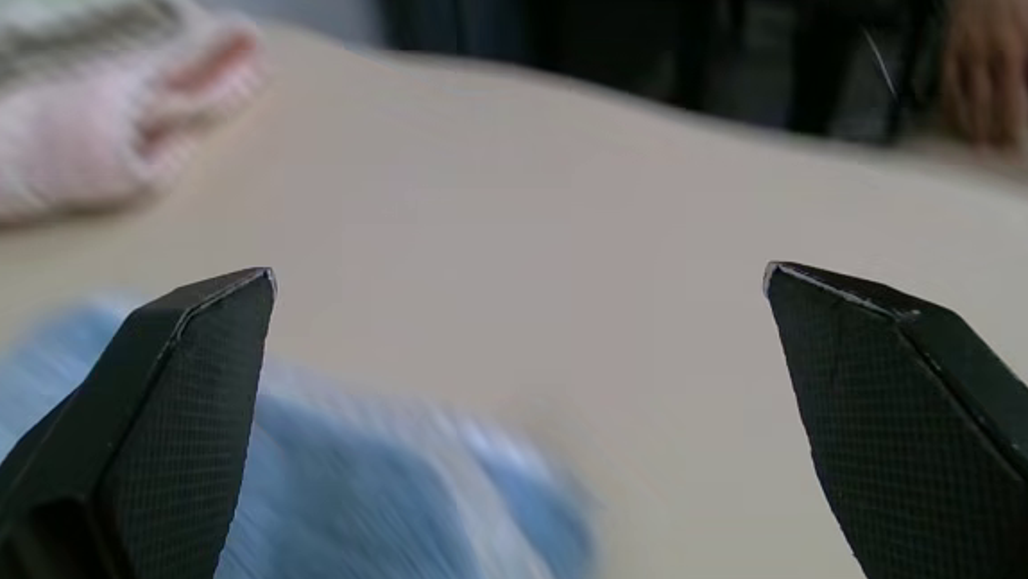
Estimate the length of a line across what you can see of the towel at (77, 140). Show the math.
Physical size ≈ 5.9 cm
Edges: (50, 70), (103, 207)
Size in the image = sqrt((103 - 50)^2 + (207 - 70)^2) = 147 px
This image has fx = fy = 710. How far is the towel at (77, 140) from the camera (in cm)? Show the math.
Distance from the camera = focal length * physical size / size in the image = 710 * 5.9 / 147 = 28.5 cm
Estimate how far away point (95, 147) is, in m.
0.28
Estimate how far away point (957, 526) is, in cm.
6.5
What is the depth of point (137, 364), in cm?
6.9
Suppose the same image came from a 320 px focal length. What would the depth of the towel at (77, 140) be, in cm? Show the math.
Distance from the camera = focal length * physical size / size in the image = 320 * 5.9 / 147 = 12.8 cm
